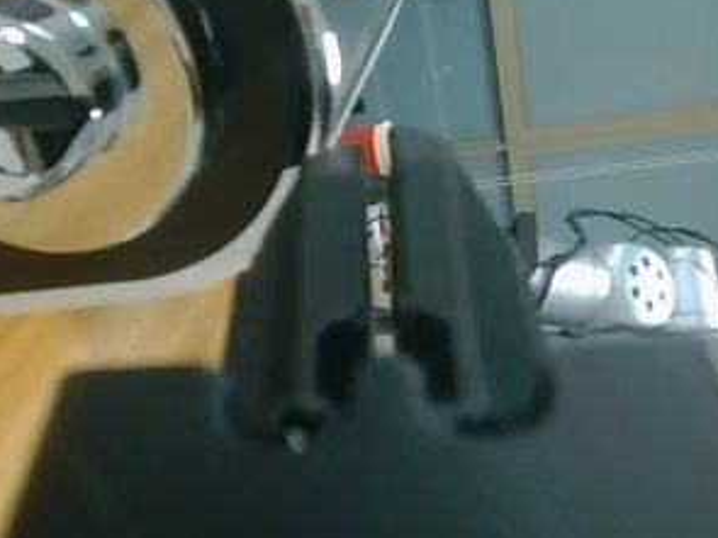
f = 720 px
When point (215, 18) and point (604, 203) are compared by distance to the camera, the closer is point (215, 18).
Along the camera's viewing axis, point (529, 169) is 9 feet out.
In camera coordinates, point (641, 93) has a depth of 8 feet.
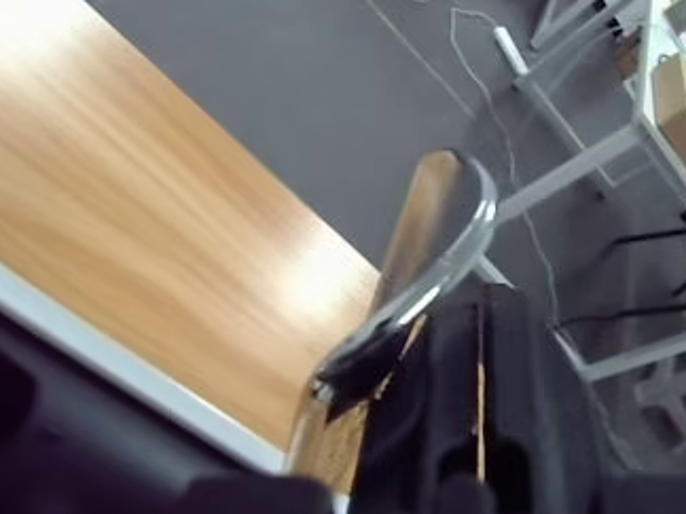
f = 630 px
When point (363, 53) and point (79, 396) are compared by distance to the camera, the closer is point (79, 396).
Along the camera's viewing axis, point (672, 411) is 8 feet out.
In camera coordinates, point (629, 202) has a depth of 11 feet.
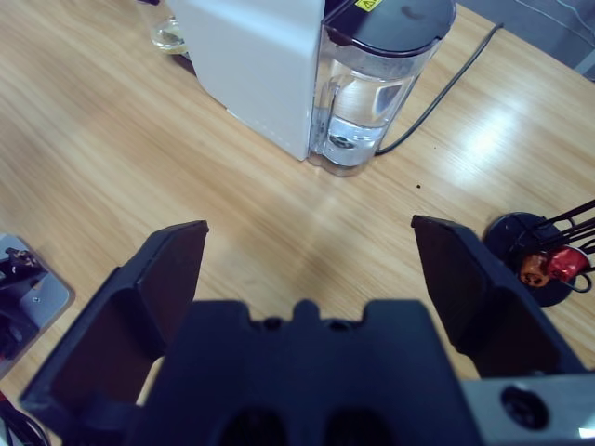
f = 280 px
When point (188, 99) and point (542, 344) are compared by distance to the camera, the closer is point (542, 344).
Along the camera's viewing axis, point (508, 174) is 1 foot out.
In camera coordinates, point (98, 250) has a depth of 1 foot.
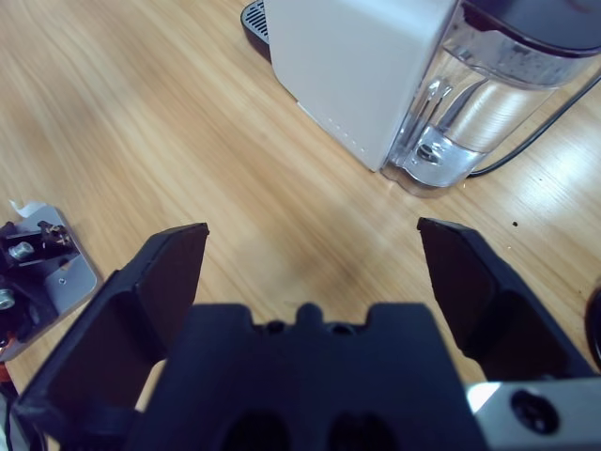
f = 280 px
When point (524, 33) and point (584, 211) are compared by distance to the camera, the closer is point (524, 33).
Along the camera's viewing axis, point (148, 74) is 1 foot out.
